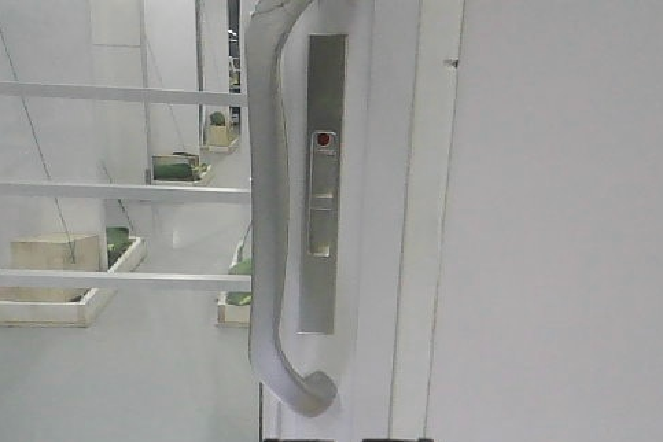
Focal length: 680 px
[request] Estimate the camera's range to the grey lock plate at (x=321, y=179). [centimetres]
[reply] 49.8 centimetres or so.
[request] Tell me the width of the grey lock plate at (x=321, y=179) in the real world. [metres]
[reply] 0.025 metres wide.
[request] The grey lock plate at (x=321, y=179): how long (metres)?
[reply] It's about 0.217 metres long.
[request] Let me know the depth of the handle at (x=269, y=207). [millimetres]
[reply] Roughly 439 millimetres.
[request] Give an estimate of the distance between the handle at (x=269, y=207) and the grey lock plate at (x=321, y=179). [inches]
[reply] Approximately 2.9 inches.
